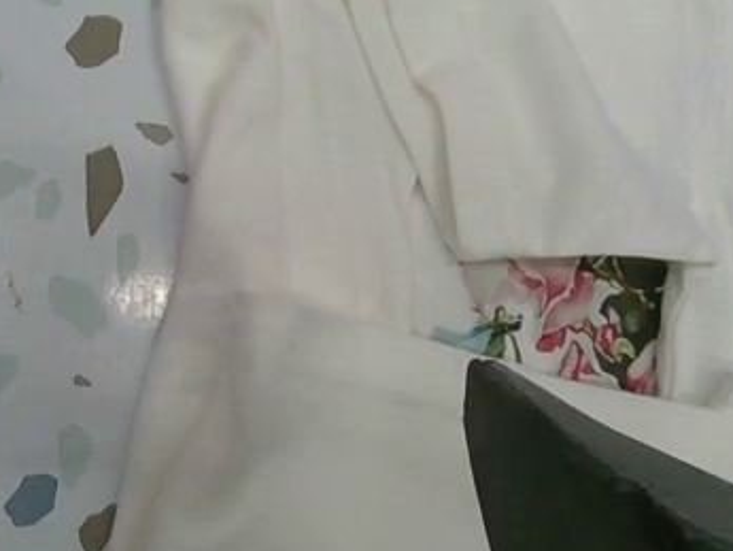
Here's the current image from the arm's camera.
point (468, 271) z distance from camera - 11 inches
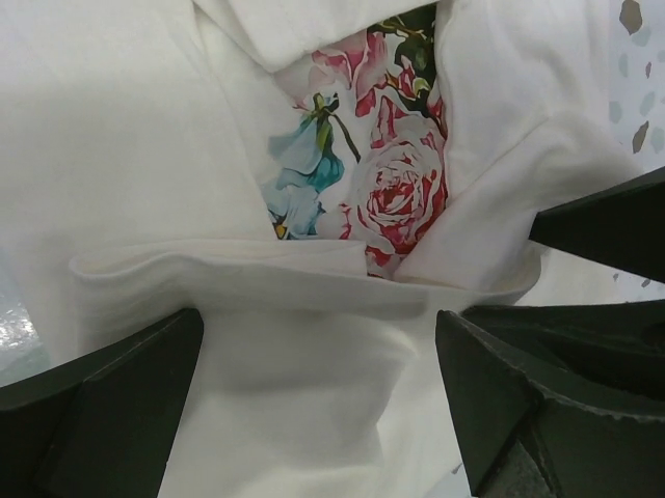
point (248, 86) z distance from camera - 6 inches
